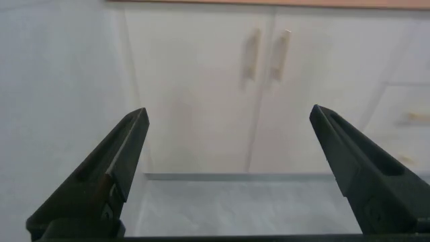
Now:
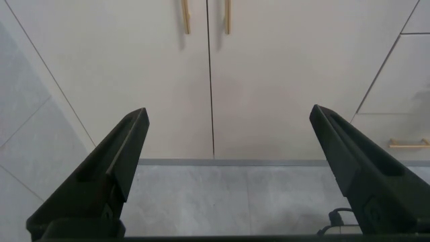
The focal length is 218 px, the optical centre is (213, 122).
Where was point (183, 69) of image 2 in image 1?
[240, 105]
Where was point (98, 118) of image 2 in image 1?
[163, 140]
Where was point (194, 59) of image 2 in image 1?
[249, 98]
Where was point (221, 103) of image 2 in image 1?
[260, 129]
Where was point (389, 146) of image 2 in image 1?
hidden
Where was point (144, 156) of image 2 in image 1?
[188, 172]
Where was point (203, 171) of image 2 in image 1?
[232, 185]
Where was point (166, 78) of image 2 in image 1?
[226, 110]
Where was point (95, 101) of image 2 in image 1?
[166, 127]
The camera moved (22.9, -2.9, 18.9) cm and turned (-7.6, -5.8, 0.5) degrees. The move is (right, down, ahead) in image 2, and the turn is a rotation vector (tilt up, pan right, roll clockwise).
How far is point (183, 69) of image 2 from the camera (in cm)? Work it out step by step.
Same point in image 1: (240, 105)
Lens distortion: small
Corrected for the turn = (240, 105) rotated by (7.6, 5.8, -0.5) degrees = (263, 74)
Disparity in x = 263 - 183 = 80 px
Pixels from centre = 263 - 213 = 50 px
Depth = (focal length × move right - pixels from centre × move ahead) / disparity = (218 × 22.9 - 50 × 18.9) / 80 = (4992.2 - 945) / 80 = 4047.2 / 80 = 50.6 cm
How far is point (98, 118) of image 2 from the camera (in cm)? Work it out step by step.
Same point in image 1: (163, 140)
Lens distortion: small
Corrected for the turn = (163, 140) rotated by (7.6, 5.8, -0.5) degrees = (186, 111)
Disparity in x = 186 - 98 = 88 px
Pixels from centre = 186 - 213 = -27 px
Depth = (focal length × move right - pixels from centre × move ahead) / disparity = (218 × 22.9 - (-27) × 18.9) / 88 = (4992.2 - (-510.3)) / 88 = 5502.5 / 88 = 62.5 cm
